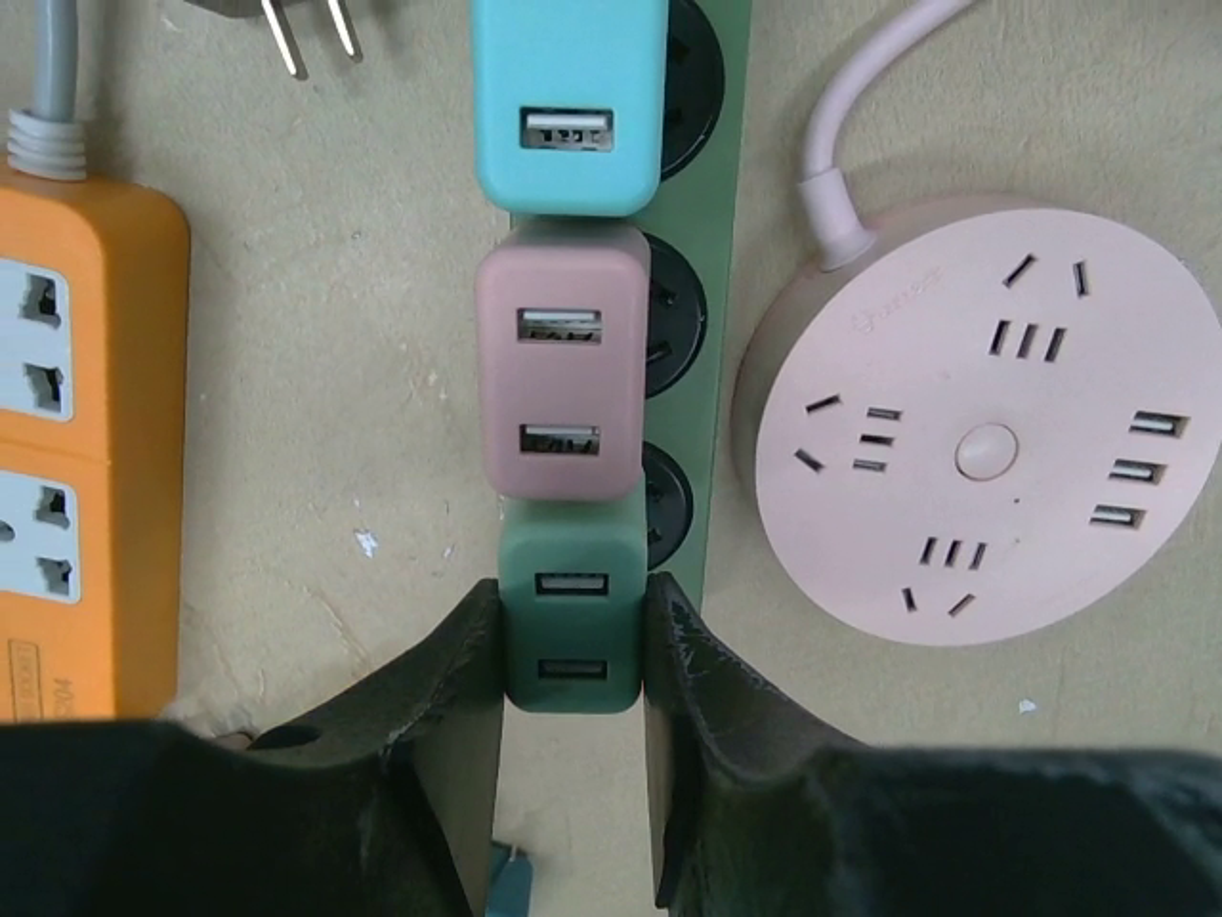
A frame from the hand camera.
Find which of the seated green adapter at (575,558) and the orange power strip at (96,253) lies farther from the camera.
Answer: orange power strip
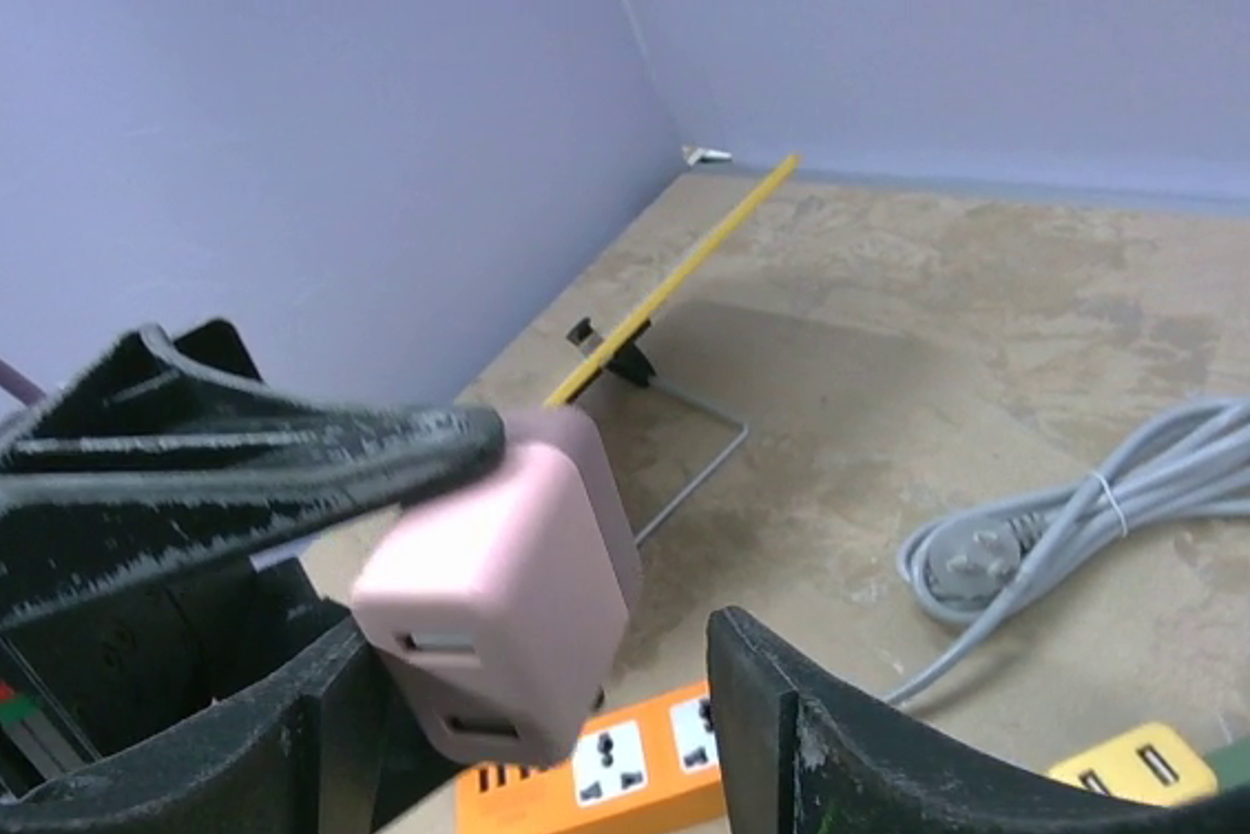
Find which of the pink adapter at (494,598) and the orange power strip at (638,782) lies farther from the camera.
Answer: orange power strip
